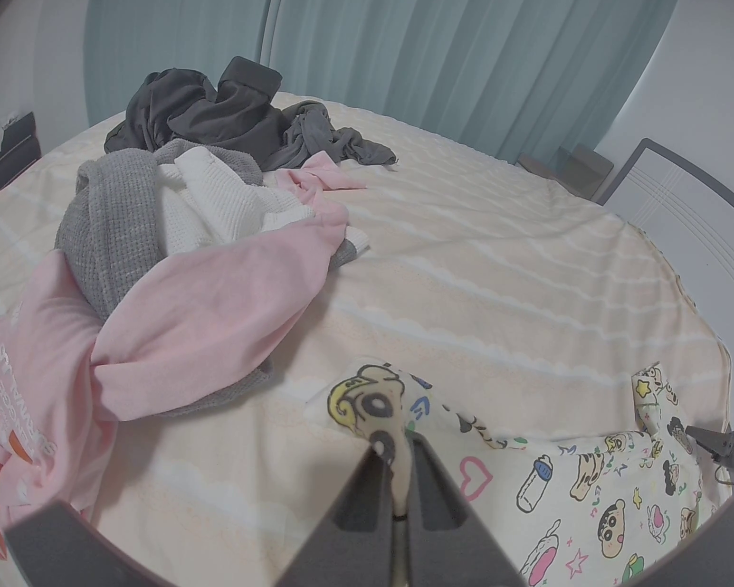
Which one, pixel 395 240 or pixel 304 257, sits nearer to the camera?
pixel 304 257

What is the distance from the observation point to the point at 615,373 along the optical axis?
20.3 centimetres

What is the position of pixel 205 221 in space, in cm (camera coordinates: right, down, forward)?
(-10.7, -4.8, 14.7)

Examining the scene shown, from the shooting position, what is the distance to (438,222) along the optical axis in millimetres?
328

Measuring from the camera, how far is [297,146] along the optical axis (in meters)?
0.334

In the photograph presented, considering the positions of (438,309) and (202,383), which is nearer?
(202,383)

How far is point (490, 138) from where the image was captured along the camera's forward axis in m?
1.029

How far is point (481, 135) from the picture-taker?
1025 millimetres

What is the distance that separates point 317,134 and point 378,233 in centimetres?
20.7

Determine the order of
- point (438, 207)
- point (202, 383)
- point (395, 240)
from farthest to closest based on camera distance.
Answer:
point (438, 207) > point (395, 240) > point (202, 383)

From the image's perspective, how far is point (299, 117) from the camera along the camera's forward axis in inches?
14.18

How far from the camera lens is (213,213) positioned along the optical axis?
0.151 meters

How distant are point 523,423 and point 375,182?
36.8cm

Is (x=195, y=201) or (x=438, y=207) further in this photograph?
(x=438, y=207)

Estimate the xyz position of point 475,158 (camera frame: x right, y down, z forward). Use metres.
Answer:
(0.337, -0.441, 0.692)

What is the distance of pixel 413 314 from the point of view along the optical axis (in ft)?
0.682

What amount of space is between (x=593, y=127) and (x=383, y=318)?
1633 mm

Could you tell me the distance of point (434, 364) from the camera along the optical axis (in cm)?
17.9

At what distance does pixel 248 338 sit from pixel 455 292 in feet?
0.633

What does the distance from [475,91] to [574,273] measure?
41.40 inches

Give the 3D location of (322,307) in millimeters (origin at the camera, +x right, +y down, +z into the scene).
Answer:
(-35, 11, 191)

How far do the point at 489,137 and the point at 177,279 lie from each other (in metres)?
1.395

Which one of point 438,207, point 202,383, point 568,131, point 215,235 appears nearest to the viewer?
point 202,383
